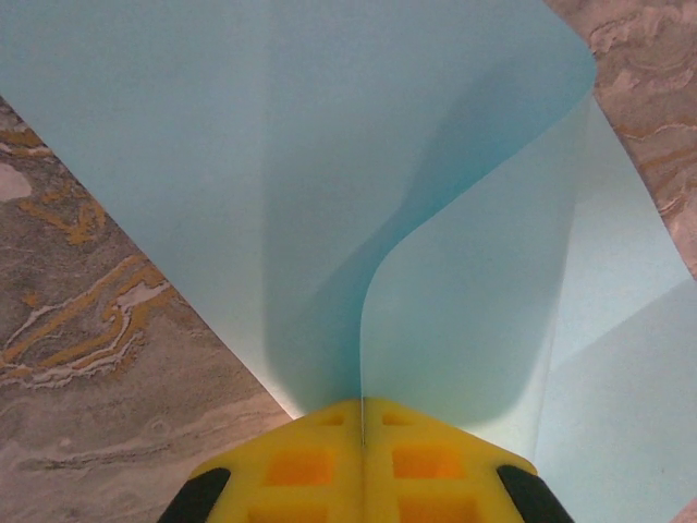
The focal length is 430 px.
For this image, determine the depth of the paper near column 327, row 163. [cm] Number only. 8.6
Tell me the distance from the camera to the point at column 627, row 65. [cm] Number only. 10.0
Looking at this photo, what's the depth of the point at column 253, row 17? [cm] Number only. 8.0
